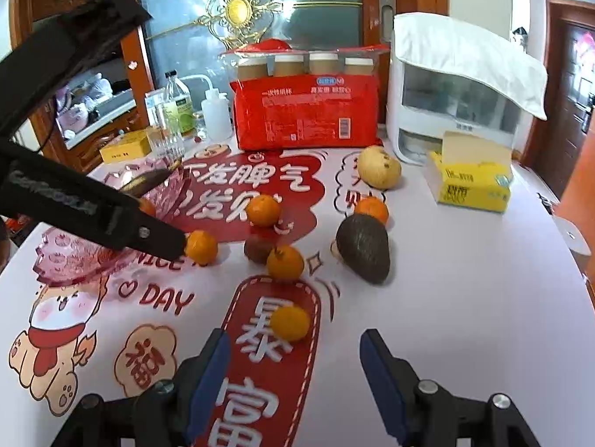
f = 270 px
- Before the grasp: does the small orange at (285, 261) fit within a 2 cm grip aperture? (yes/no)
- no
- Before the grasp: does the avocado at (360, 237) fit within a 7.3 cm grip aperture? (yes/no)
- yes
- nearer the camera? the smaller bright orange at (368, 205) or the avocado at (360, 237)
- The avocado is closest.
- what is distance of the small orange at (285, 261) to the camera
- Depth: 26.9 cm.
